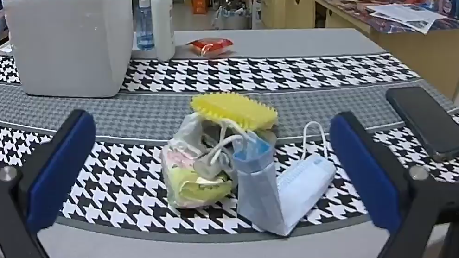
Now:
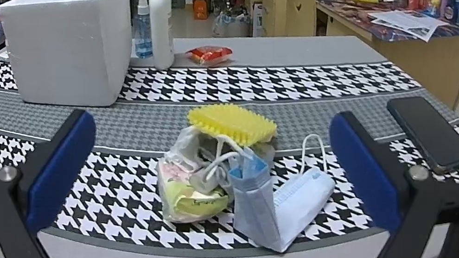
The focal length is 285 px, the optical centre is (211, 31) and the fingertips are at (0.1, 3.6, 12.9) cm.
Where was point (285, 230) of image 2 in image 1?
[288, 214]
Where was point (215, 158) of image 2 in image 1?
[218, 142]
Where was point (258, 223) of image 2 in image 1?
[263, 205]
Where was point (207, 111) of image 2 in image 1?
[210, 98]
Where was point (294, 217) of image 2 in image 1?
[297, 202]
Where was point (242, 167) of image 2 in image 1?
[245, 151]
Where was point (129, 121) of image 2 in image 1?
[132, 111]
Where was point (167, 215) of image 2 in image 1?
[172, 201]
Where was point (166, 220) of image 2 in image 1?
[170, 206]
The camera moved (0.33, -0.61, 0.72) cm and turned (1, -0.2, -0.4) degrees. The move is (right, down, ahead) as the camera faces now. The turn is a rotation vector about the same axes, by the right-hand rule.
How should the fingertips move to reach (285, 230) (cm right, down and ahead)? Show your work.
Same point in image 1: (288, 214)
Lens distortion: too large to triangulate
Depth by eye ≈ 18.3 cm
Right of the camera ≈ 5.9 cm
Down from the camera ≈ 16.1 cm
From the fingertips = (right, down, depth) − fingertips = (5.9, 16.1, 18.3) − (0.1, 3.6, 12.9) = (5.8, 12.5, 5.4) cm
Is that point where the fingertips would close? no
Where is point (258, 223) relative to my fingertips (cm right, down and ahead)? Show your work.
Same point in image 1: (263, 205)
Lens distortion: too large to triangulate
Depth by eye ≈ 16.5 cm
Right of the camera ≈ 3.3 cm
Down from the camera ≈ 13.5 cm
From the fingertips = (right, down, depth) − fingertips = (3.3, 13.5, 16.5) − (0.1, 3.6, 12.9) = (3.2, 9.9, 3.6) cm
Is that point where the fingertips would close? no
